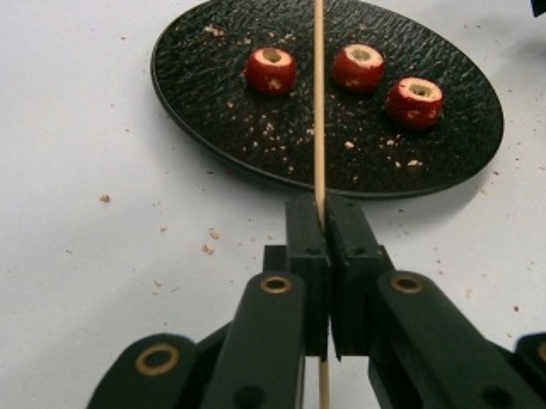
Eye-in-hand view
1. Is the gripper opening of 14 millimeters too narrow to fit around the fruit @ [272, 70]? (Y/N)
Y
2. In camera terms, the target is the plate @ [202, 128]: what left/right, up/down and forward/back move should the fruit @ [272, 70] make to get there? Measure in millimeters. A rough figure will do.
32 millimeters left, 40 millimeters down, 33 millimeters back
